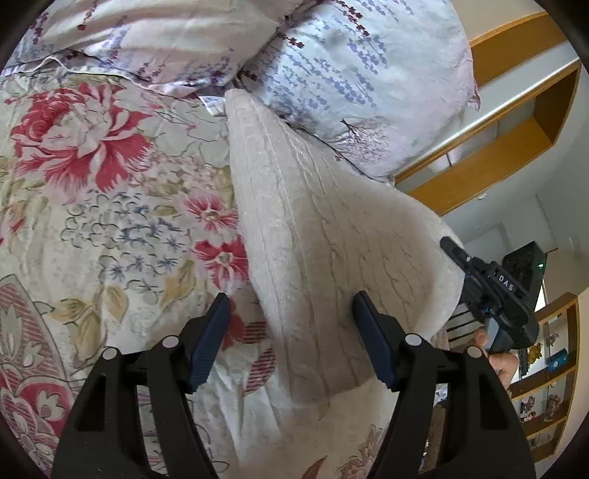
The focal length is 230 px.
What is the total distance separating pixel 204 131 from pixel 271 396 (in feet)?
0.67

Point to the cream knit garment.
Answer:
(313, 228)

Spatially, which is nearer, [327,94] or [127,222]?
[127,222]

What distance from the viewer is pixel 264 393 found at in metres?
0.11

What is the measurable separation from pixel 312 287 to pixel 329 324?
0.02 meters

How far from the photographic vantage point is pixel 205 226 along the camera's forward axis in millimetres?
135

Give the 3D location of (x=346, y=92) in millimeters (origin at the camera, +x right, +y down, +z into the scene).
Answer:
(73, -201, 252)

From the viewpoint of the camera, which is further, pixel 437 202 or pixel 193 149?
pixel 437 202

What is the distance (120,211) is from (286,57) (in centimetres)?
24.2

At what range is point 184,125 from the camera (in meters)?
0.15

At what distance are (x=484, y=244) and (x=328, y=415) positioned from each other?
4448 millimetres

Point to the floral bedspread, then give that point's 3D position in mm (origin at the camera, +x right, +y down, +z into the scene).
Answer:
(110,184), at (-103, -32, 95)

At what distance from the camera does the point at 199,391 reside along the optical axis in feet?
0.28

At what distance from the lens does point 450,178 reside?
1.35 meters

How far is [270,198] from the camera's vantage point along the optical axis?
0.12m

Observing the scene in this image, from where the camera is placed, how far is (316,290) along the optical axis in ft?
0.35

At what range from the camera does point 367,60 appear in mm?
214

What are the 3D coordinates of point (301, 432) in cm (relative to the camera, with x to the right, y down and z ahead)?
(0.5, 12.2, 10.6)
